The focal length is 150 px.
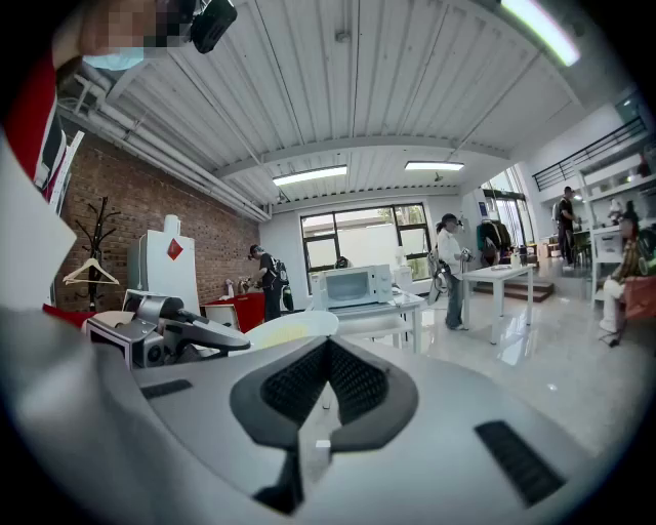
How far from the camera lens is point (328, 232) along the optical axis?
152.62 inches

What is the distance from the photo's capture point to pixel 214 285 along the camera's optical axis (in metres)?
2.043

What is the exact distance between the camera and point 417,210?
3.594 m

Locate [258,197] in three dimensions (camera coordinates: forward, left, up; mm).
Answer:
(3119, 1523, 1357)

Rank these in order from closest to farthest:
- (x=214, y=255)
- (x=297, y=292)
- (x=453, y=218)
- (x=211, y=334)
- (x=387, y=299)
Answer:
1. (x=211, y=334)
2. (x=387, y=299)
3. (x=453, y=218)
4. (x=214, y=255)
5. (x=297, y=292)

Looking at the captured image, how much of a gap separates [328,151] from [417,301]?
2001 mm

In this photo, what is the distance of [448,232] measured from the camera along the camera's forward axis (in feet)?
5.111

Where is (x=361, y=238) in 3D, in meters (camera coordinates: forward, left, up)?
(3.774, -0.831, 0.509)

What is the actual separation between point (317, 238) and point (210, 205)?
8.087ft

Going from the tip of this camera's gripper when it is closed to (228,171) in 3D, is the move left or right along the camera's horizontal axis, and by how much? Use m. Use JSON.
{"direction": "left", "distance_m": 1.488}

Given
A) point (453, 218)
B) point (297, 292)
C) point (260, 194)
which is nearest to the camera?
point (453, 218)

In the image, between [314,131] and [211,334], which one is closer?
[211,334]

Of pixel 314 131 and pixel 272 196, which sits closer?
pixel 314 131

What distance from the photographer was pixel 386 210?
12.194 ft

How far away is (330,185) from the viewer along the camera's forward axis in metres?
3.092

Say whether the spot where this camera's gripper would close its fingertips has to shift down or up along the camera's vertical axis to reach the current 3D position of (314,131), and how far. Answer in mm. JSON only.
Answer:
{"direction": "up", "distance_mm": 1678}

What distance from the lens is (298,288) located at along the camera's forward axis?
3.702 m

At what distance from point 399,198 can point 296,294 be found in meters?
3.516

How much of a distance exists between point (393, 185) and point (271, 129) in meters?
2.838

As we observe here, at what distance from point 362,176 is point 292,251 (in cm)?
231.7

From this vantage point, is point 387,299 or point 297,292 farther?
point 297,292

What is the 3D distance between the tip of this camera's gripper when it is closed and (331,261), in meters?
3.759

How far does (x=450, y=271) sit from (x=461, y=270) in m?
0.144

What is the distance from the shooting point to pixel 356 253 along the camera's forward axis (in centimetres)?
377.5

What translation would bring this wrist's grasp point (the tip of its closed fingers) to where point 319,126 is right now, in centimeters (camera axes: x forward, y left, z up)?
(146.4, 9.9, 169.0)

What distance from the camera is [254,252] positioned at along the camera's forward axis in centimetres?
217.8

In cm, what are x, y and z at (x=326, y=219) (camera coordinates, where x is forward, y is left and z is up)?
(389.2, 3.6, 99.8)
